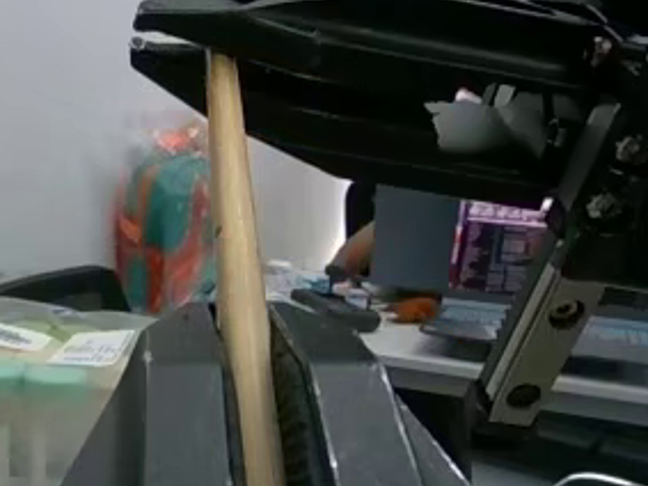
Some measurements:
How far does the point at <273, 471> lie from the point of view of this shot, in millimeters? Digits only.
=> 73
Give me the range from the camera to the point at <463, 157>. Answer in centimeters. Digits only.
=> 15.4
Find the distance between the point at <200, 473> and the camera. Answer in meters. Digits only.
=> 0.064
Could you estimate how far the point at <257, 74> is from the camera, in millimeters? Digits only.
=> 135
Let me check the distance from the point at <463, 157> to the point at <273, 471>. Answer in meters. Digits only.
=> 0.091
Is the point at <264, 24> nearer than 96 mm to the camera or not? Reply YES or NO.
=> NO.
